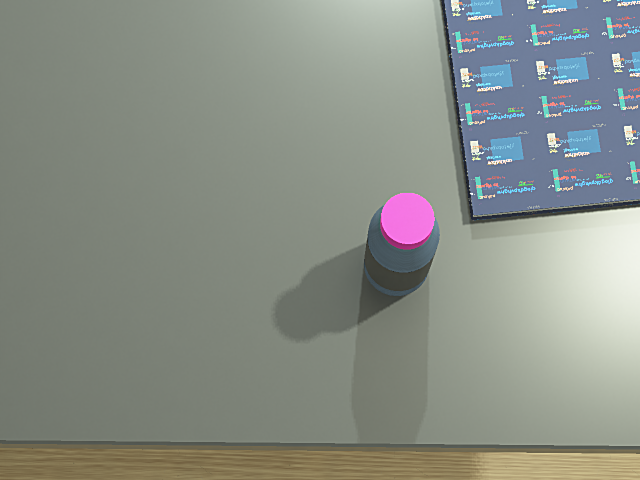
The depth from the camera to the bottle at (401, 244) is 31 inches.
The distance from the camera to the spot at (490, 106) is 36 inches.
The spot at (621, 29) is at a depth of 36 inches.
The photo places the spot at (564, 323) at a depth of 35 inches.
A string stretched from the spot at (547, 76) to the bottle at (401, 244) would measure 8 inches.
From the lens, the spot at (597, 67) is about 36 inches away.
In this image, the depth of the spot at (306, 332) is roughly 35 inches.
